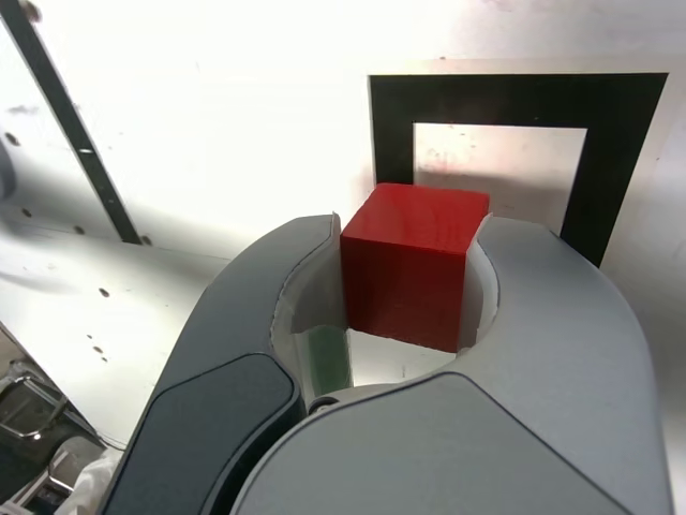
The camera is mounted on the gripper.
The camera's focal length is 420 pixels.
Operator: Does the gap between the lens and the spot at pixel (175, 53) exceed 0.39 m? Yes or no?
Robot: no
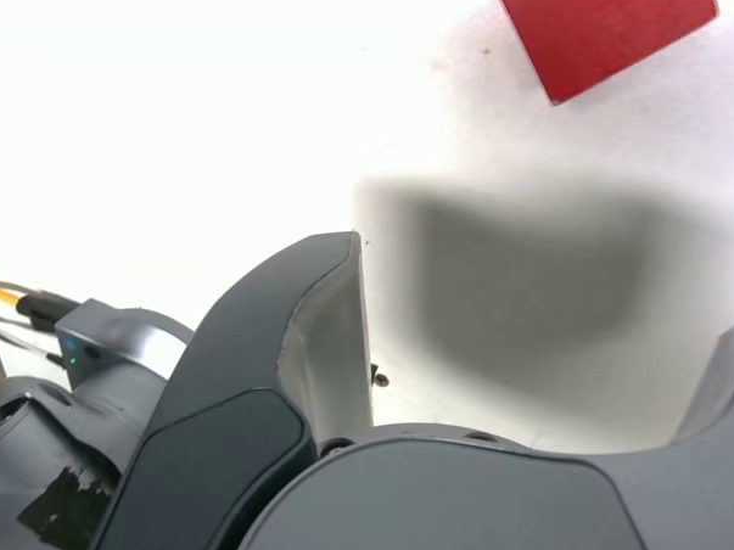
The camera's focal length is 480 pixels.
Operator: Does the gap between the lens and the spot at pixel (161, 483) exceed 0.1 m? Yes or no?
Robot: no
